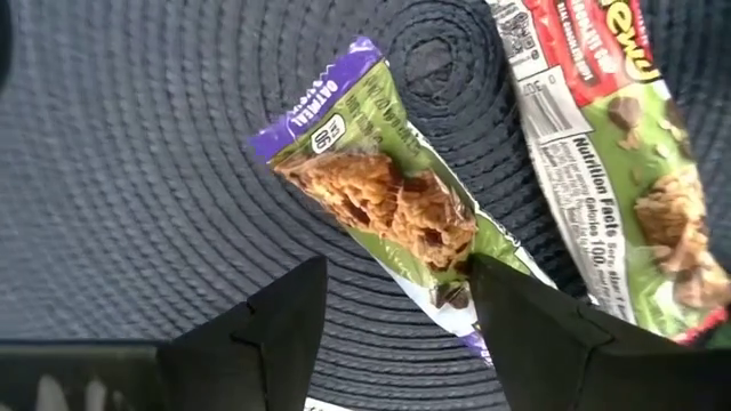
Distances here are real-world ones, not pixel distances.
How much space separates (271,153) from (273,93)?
0.056ft

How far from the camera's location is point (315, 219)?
11.4 cm

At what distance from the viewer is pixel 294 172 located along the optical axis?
0.103 metres

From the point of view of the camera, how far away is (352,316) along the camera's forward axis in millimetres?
122

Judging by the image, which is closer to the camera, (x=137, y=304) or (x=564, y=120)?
(x=564, y=120)

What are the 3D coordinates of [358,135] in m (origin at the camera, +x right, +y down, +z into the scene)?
(-0.003, -0.020, 0.101)

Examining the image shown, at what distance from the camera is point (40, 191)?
0.356 ft

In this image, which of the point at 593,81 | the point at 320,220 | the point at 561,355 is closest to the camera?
the point at 561,355

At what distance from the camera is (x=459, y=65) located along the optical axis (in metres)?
0.105

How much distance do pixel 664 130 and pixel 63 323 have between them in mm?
182

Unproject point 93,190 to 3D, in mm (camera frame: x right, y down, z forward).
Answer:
(-82, -6, 109)

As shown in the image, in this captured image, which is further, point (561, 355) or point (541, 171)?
point (541, 171)

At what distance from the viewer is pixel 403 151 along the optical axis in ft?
0.327

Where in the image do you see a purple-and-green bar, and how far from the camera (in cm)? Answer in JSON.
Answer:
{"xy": [388, 211], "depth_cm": 9.8}

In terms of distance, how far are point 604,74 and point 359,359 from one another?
4.32 inches

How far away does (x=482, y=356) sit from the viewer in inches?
4.55

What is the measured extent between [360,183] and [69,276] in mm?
98

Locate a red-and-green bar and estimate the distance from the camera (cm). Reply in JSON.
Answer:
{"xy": [604, 160], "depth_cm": 9.3}

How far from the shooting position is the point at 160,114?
0.343 feet
